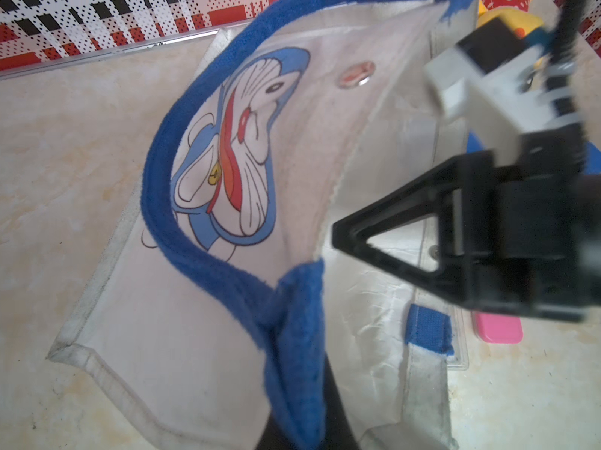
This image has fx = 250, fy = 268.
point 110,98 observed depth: 40.8 centimeters
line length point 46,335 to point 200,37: 48.5 centimeters
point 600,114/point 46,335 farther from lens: point 600,114
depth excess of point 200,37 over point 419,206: 32.5 centimeters
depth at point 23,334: 30.2 centimeters
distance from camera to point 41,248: 33.2 centimeters
